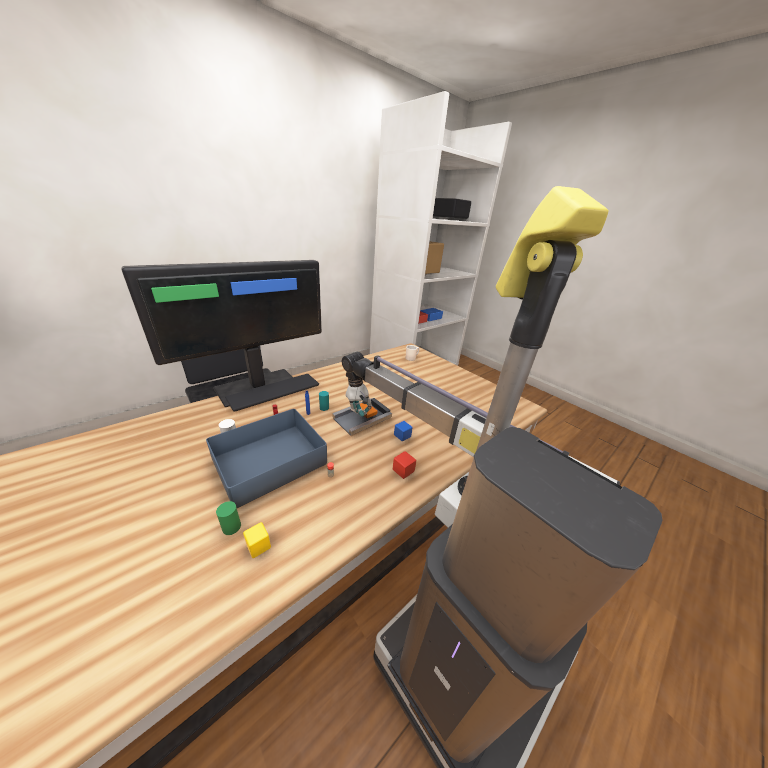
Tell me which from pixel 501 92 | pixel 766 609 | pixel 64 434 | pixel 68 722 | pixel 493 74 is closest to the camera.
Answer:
pixel 68 722

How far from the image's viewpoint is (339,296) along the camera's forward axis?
3.026m

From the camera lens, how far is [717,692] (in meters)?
1.153

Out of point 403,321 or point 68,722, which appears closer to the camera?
point 68,722

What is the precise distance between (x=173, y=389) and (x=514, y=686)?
2773 mm

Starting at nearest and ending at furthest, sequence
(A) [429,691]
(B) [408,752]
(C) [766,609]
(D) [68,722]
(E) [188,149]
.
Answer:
(D) [68,722] < (A) [429,691] < (B) [408,752] < (C) [766,609] < (E) [188,149]

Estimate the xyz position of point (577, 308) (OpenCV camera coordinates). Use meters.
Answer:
(1.854, -0.724, 2.783)

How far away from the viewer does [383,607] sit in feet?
4.335

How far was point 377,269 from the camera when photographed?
111.83 inches

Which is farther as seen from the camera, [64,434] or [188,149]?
[64,434]

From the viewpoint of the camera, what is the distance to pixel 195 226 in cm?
204.0

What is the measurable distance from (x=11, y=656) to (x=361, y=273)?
3072mm

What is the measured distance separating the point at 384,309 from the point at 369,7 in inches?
75.63

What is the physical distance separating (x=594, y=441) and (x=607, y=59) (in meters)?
2.842

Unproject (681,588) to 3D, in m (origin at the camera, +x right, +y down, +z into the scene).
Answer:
(1.522, 1.046, 1.485)

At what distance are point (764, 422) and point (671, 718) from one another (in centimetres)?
217.5

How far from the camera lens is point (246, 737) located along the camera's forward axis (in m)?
0.973

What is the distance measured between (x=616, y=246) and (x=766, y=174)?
77.8cm

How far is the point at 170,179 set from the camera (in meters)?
1.860

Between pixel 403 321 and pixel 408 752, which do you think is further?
pixel 403 321

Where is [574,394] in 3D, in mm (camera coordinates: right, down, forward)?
(1944, 107, 2963)

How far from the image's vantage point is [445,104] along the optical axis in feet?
6.266

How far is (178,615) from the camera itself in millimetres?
638
